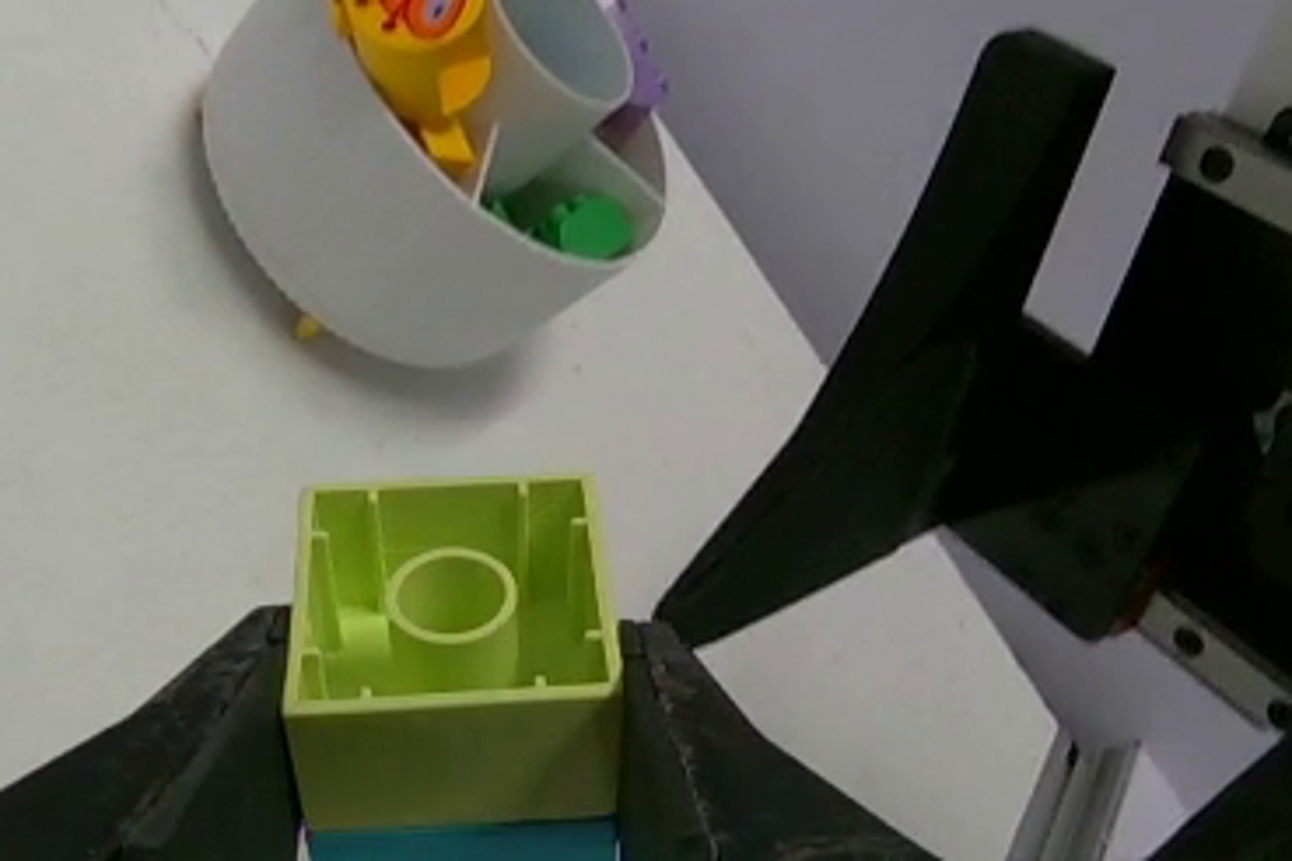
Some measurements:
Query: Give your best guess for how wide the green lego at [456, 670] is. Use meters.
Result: 0.03m
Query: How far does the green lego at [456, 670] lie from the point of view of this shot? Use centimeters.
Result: 14cm
